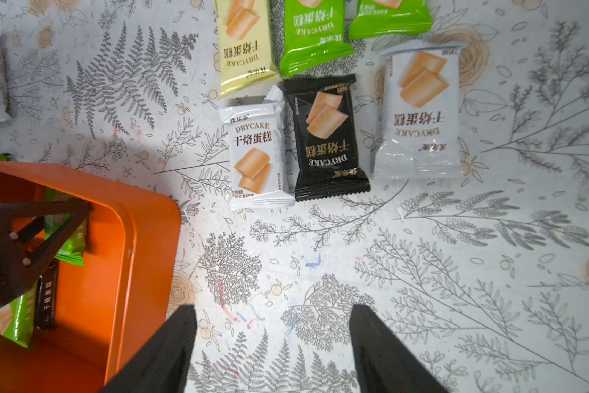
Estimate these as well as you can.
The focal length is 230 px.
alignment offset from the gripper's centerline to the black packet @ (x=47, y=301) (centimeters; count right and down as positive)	-24, 12
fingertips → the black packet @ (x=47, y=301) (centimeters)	28
